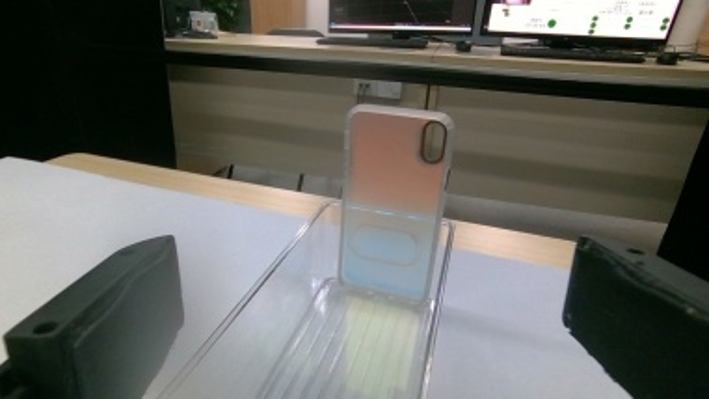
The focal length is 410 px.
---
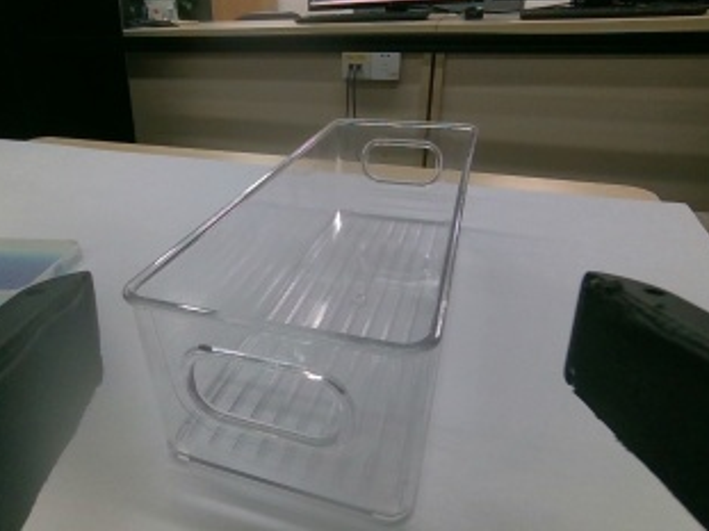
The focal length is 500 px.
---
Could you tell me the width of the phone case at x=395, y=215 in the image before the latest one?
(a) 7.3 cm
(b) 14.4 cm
(a)
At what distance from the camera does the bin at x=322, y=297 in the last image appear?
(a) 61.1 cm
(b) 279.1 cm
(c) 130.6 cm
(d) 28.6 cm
(d)
